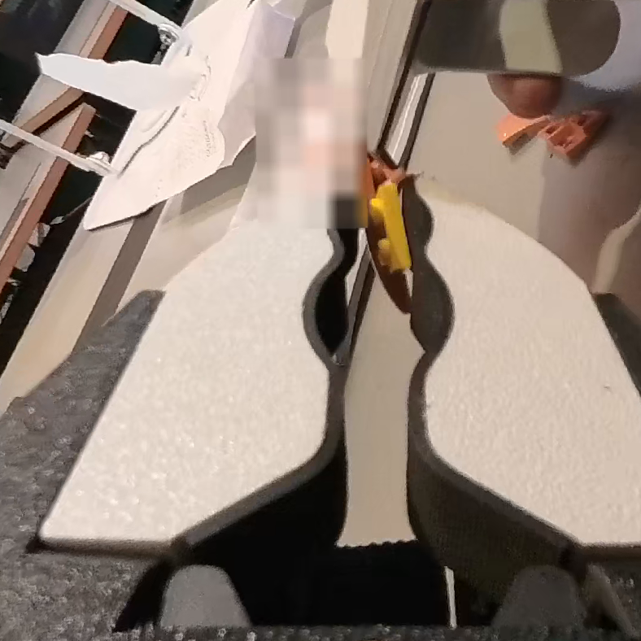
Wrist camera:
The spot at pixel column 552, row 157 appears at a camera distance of 7.6 inches.
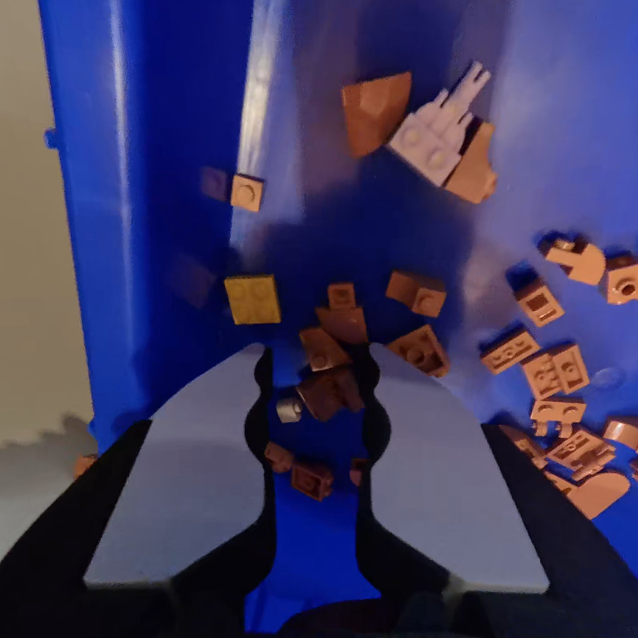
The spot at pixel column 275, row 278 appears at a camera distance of 5.4 inches.
